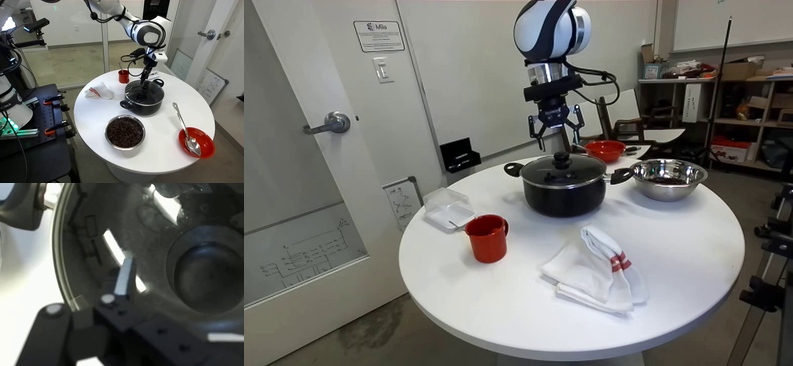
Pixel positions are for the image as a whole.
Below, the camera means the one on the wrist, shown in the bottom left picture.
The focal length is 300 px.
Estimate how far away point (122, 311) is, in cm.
10.9
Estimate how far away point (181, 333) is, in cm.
9.1
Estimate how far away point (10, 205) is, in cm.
23.4
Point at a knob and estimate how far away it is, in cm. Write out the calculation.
Pixel: (212, 277)
Edges: (210, 225), (210, 313)
Size in the image = 313 - 225 = 88 px
Actual size ≈ 5.4 cm
Distance from the camera = focal length × actual size / size in the image = 300 × 5.4 / 88 = 18.4 cm
